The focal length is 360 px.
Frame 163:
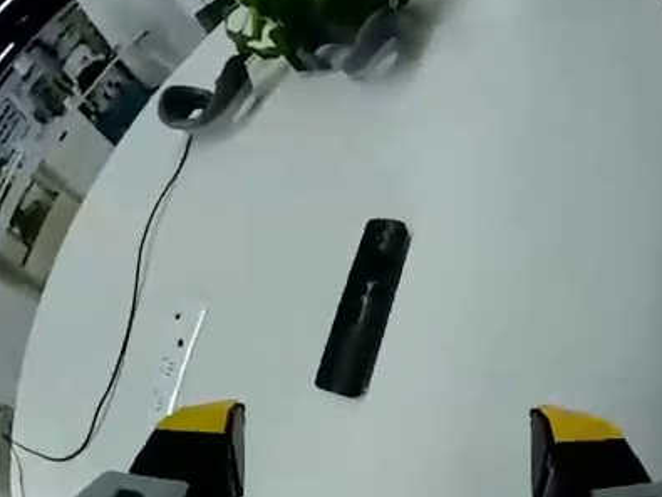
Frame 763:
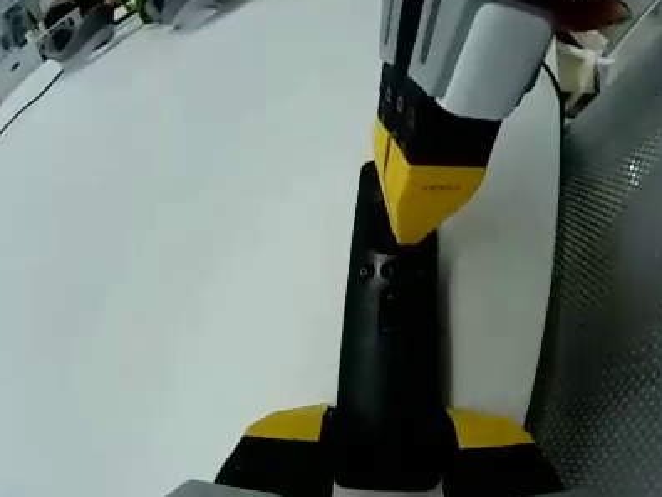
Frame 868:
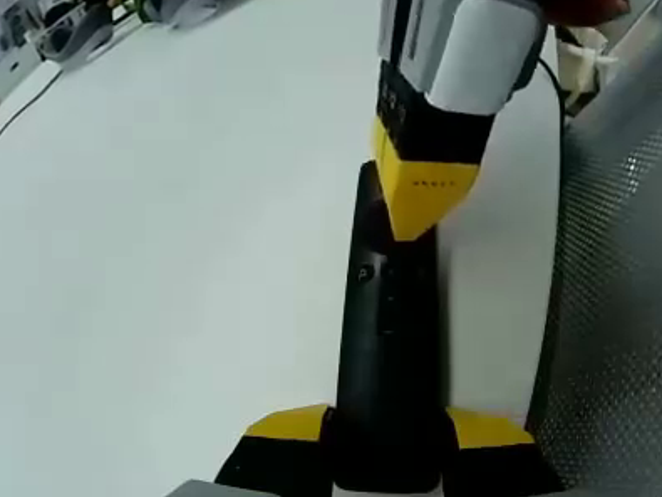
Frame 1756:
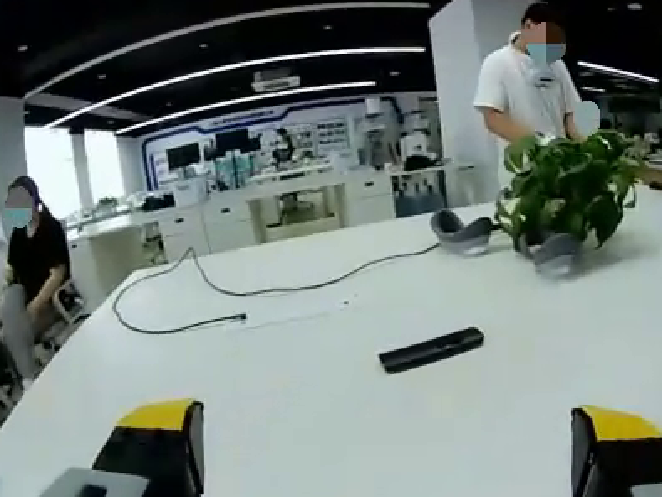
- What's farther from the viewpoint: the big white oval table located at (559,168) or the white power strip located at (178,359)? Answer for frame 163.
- When the big white oval table located at (559,168) and the white power strip located at (178,359) are compared by camera distance, the farther is the white power strip.
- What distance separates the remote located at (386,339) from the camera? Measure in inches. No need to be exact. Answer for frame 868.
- Along the camera's viewing axis, the remote located at (386,339) is 5 inches out.
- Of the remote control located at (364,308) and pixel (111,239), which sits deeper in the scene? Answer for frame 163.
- From the camera's viewpoint, the farther of the remote control located at (364,308) and pixel (111,239) is pixel (111,239).
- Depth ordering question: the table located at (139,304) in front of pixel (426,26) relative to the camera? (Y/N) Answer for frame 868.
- N
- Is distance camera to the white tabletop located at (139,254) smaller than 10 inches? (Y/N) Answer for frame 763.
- Y
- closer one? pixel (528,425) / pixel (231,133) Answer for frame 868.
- Between pixel (528,425) and pixel (231,133), the lens is nearest to pixel (528,425).
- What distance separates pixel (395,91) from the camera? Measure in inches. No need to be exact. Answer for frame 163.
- Along the camera's viewing axis, pixel (395,91) is 16 inches out.
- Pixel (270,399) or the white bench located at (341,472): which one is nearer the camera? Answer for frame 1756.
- For pixel (270,399) versus the white bench located at (341,472), closer to the camera is the white bench located at (341,472).
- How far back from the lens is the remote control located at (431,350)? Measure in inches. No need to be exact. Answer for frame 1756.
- The distance between the lens and the remote control located at (431,350) is 18 inches.
